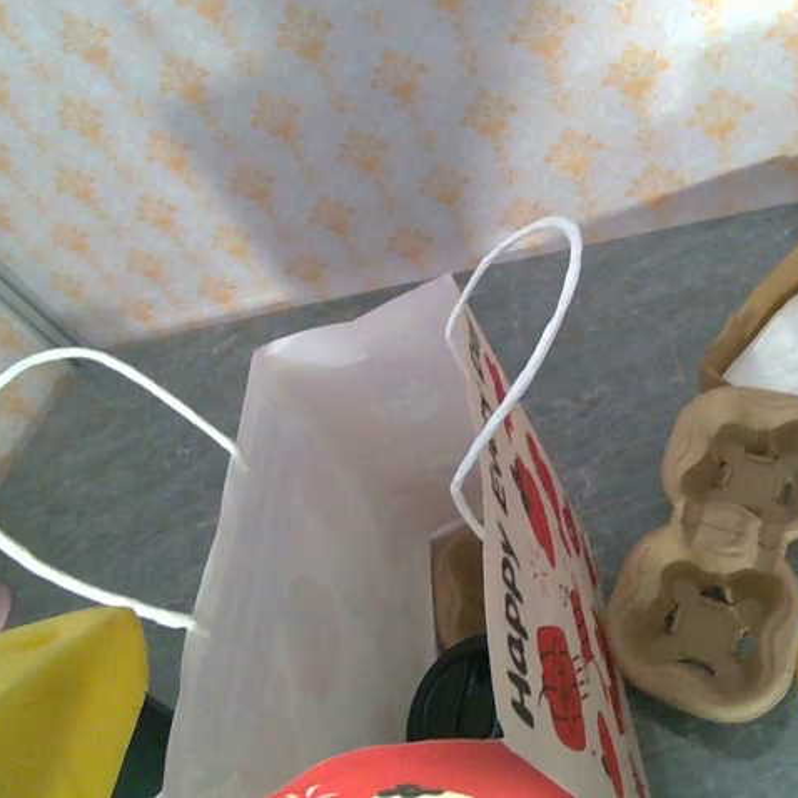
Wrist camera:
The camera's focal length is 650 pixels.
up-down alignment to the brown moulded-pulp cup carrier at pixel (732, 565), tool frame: 20 cm down.
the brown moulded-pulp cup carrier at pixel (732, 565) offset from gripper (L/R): 16 cm right.
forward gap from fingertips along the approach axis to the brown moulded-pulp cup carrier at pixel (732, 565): 24 cm.
